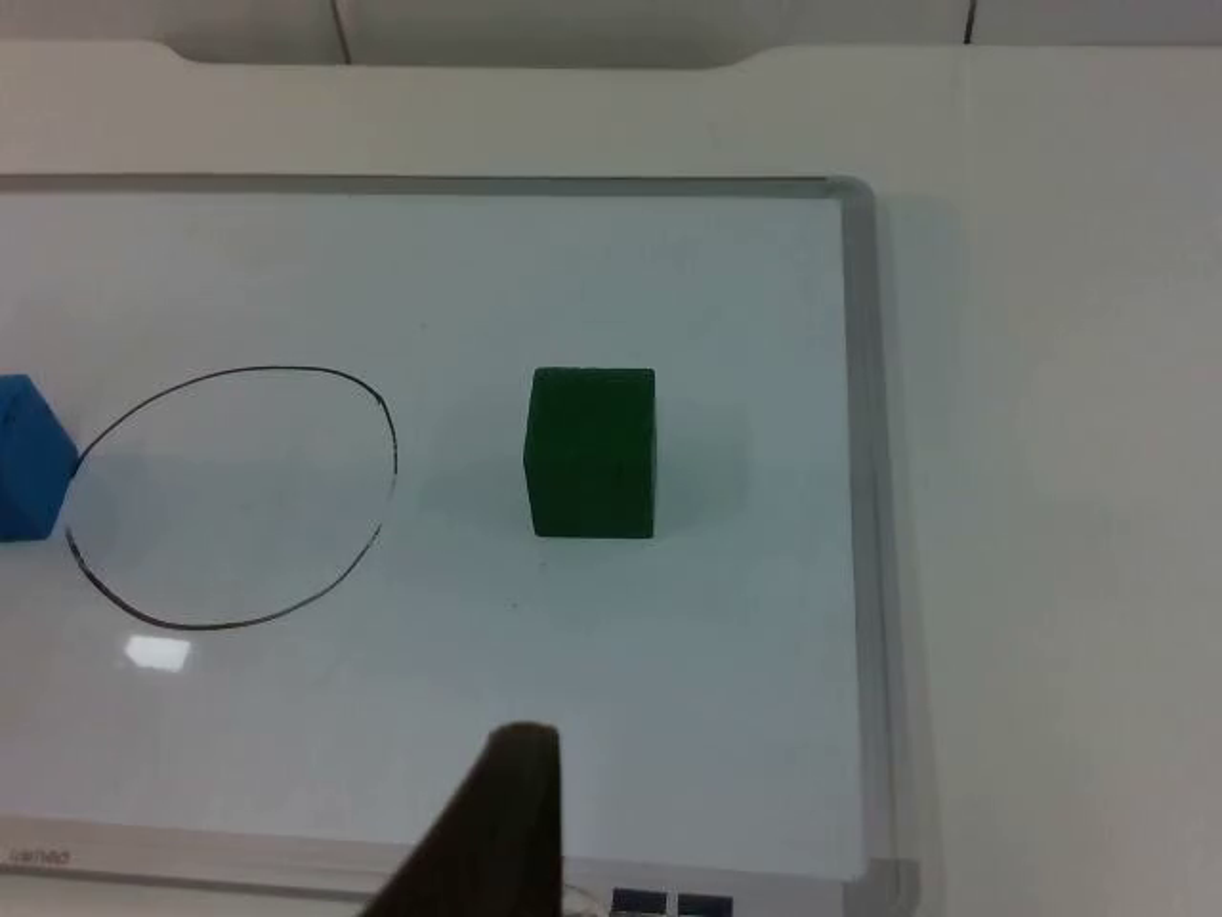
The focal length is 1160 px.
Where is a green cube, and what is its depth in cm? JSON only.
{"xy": [592, 440], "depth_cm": 43.2}
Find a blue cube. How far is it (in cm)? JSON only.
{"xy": [35, 447], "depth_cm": 48.6}
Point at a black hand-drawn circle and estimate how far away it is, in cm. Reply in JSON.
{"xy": [117, 600], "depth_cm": 46.8}
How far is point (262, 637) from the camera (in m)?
0.452
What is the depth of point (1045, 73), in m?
0.659
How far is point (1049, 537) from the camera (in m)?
0.457
